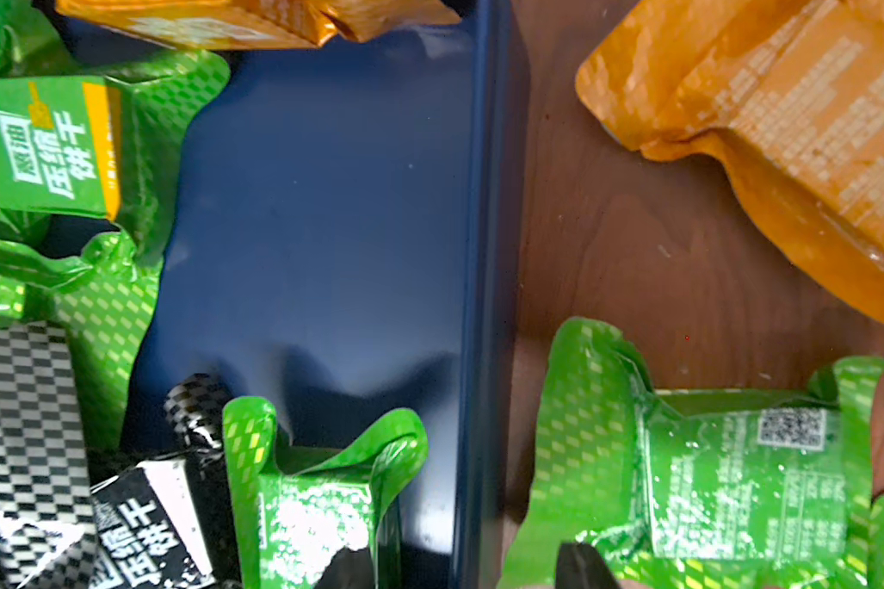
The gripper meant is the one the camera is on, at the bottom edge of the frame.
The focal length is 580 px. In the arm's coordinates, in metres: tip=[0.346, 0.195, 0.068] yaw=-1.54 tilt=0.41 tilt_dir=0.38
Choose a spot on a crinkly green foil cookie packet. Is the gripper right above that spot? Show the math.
Crinkly green foil cookie packet: at (315, 515)
Spot straight below the gripper: (483, 572)
Error right in the picture ≈ -0.043 m
Error up in the picture ≈ -0.009 m (measured in the arm's xy plane; from this camera angle, the point appears above the landing spot)
Picture right, in the arm's axes = (cos(yaw), sin(yaw)) = (cos(-1.54), sin(-1.54)) = (0.031, -1.000)
Picture up, in the arm's axes = (-sin(yaw), cos(yaw)) = (1.000, 0.031)
Move = error right × picture right + error up × picture up = -0.043 × (0.031, -1.000) + (-0.009) × (1.000, 0.031) = (-0.010, 0.043) m
Goal = tip + move = (0.346, 0.195) + (-0.010, 0.043) = (0.336, 0.238) m
Distance to move = √((-0.010)² + 0.043²) = 0.044 m
Lined up (within 0.02 m)? 0.044 ≥ 0.02, so no
